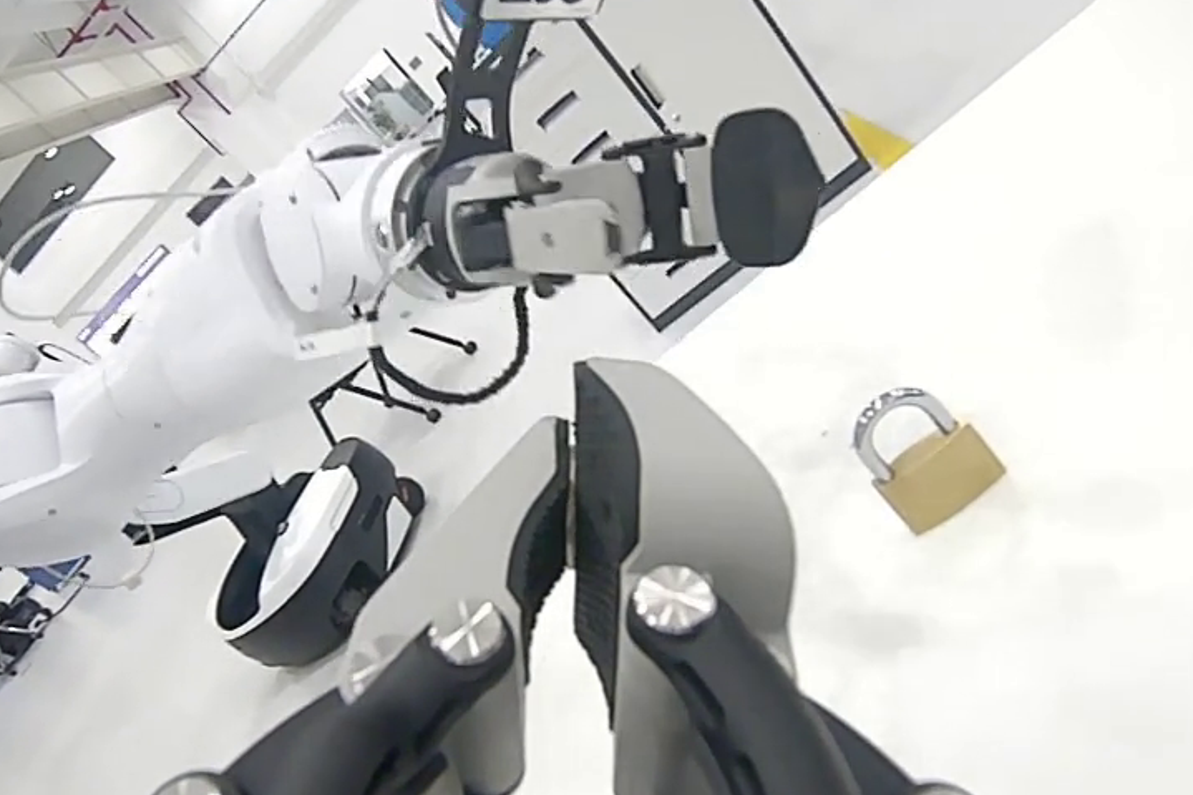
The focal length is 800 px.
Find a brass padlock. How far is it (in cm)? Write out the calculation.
Location: (949, 468)
Endpoints: (875, 487), (958, 424)
Span in the image = sqrt((958 - 875)^2 + (487 - 424)^2) = 104 px
Real span: about 4.0 cm
Distance = focal length * real span / span in the image = 800 * 4.0 / 104 = 30.8 cm
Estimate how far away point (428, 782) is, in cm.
7.7
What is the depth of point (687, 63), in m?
1.674
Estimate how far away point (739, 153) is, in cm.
29.6
